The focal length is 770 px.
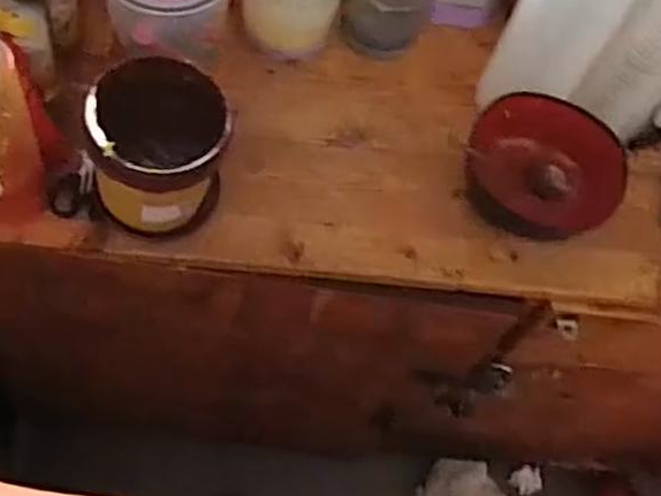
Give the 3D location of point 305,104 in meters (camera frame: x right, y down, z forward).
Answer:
(-0.030, -0.160, 0.856)

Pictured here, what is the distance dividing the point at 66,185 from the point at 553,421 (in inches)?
42.83

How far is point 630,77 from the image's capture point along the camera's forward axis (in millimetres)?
822

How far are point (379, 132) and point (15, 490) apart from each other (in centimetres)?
60.2

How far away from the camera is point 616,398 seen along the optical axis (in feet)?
3.77

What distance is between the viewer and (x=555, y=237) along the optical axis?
80.8 cm

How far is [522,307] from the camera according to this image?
82.6cm

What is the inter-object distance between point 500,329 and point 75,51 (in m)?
0.57

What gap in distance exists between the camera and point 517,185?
33.07 inches

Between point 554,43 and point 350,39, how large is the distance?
0.23m

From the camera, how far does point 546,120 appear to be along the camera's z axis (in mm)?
809

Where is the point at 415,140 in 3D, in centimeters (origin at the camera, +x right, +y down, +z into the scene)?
(8.8, -11.6, 84.8)

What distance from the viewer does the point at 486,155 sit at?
33.00 inches

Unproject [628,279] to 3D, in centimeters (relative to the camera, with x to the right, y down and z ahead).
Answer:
(29.5, 3.2, 81.7)

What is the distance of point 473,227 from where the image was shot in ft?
2.65

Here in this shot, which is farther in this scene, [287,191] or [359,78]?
[359,78]

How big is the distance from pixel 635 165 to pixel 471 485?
2.649 feet

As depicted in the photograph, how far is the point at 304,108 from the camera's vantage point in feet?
2.80

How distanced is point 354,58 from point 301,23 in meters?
0.12
